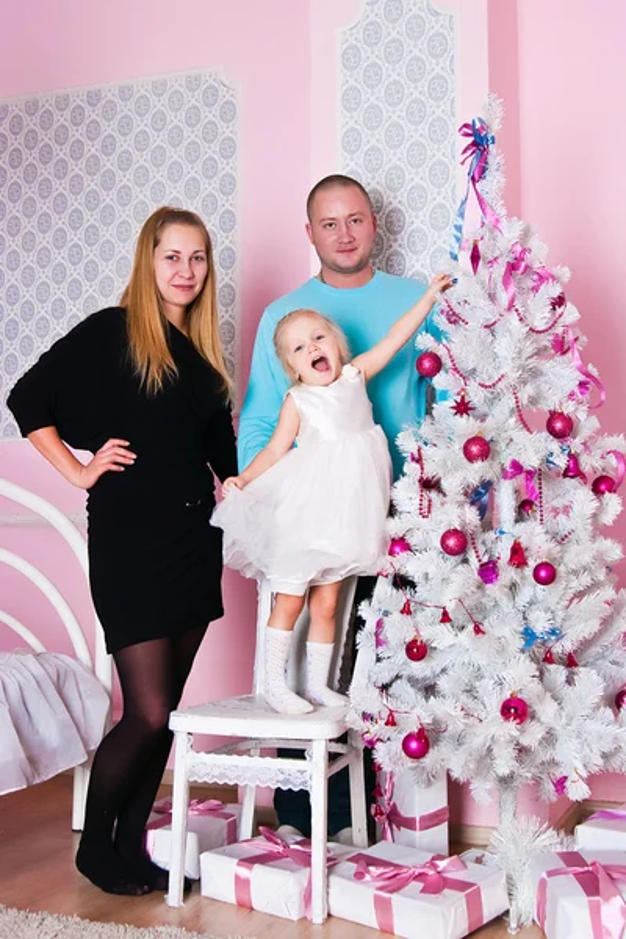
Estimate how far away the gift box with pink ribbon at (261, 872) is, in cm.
240.5
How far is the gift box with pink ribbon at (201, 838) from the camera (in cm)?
273.0
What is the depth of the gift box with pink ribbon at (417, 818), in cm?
267.6
